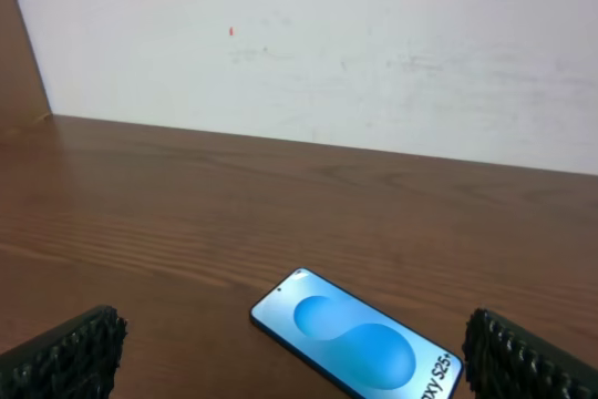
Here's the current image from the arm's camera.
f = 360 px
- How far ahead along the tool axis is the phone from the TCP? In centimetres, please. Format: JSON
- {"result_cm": 11.8}
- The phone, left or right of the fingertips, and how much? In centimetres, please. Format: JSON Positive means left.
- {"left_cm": -5.4}
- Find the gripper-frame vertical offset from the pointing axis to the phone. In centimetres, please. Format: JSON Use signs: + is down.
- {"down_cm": 14.7}
